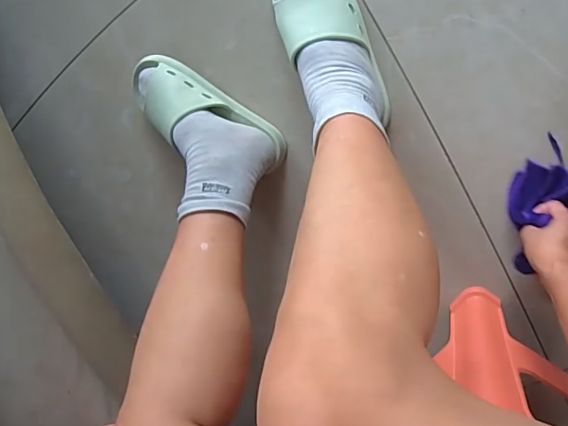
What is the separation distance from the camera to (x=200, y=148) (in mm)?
569

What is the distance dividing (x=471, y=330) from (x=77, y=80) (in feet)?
2.256

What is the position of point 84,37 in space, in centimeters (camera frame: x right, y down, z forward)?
(-32.4, -26.8, 68.4)

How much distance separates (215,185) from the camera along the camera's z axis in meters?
0.555

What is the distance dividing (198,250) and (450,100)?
0.348 metres

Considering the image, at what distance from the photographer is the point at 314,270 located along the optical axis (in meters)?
0.292

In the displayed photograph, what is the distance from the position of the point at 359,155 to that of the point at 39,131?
625mm

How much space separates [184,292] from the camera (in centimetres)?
49.5

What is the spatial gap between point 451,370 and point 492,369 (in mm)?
53

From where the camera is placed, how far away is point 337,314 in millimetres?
264

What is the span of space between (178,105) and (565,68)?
47.6cm

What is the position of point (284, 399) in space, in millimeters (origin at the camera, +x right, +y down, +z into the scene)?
(-3, 92, 233)

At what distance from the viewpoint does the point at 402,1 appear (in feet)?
1.795

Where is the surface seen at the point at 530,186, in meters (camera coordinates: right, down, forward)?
(0.305, -0.038, 0.559)

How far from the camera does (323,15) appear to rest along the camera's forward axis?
0.519m

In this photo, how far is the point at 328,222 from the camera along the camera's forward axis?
1.046 ft

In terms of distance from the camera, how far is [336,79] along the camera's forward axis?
19.74 inches
